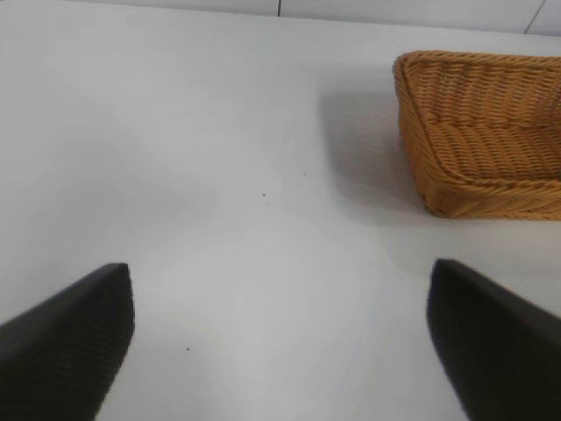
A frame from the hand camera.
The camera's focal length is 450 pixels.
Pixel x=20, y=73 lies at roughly 533 mm from the camera.
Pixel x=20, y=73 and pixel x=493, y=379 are 593 mm apart.
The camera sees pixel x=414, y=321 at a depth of 391 mm.
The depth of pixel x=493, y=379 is 93 mm.
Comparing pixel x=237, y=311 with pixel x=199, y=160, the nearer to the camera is pixel x=237, y=311.
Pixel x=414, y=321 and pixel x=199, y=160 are 263 mm apart.
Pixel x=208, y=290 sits 387 mm from the camera.
